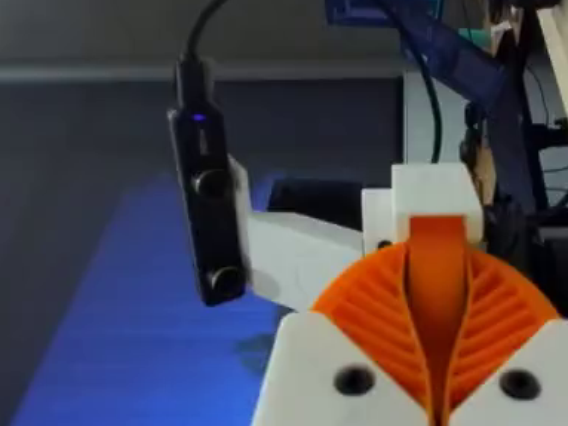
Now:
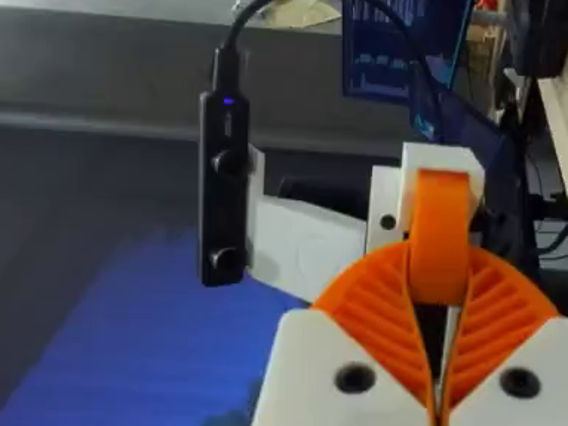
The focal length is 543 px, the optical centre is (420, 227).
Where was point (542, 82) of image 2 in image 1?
[540, 12]
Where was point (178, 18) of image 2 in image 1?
out of view
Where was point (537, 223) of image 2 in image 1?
[542, 152]
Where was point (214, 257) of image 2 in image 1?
[212, 279]
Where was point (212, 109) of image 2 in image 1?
[183, 126]
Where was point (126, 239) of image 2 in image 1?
[129, 192]
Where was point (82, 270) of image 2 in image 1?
[91, 228]
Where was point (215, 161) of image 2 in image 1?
[196, 182]
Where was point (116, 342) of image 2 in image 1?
[137, 294]
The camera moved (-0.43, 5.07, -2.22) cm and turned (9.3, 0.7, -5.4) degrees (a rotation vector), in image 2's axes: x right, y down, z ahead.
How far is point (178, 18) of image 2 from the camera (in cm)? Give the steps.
Same point in image 1: out of view, so can't triangulate
Estimated depth ~ 182.2 cm
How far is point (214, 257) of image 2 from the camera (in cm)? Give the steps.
Same point in image 1: (212, 279)
Lens distortion: small
With the camera's turn undone = (212, 279) rotated by (-9.3, -0.7, 5.4) degrees = (190, 349)
Parallax in y = 349 - 257 = 92 px
Pixels from centre = 349 - 227 = 122 px
Depth = (focal length * move down - pixels from centre * move ahead) / parallax = (543 * 5.07 - 122 * (-2.22)) / 92 = (2753.01 - (-270.84)) / 92 = 3023.85 / 92 = 32.9 cm
